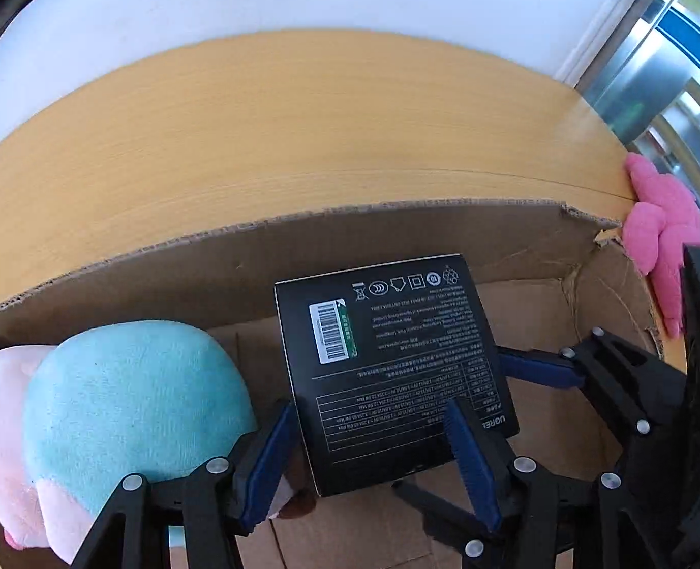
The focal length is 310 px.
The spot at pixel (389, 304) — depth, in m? 0.14
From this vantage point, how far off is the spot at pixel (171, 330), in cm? 10
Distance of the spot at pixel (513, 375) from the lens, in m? 0.14
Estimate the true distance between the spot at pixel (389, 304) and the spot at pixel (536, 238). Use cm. 10
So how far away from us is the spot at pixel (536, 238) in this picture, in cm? 16
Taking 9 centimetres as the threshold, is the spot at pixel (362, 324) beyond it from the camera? Yes
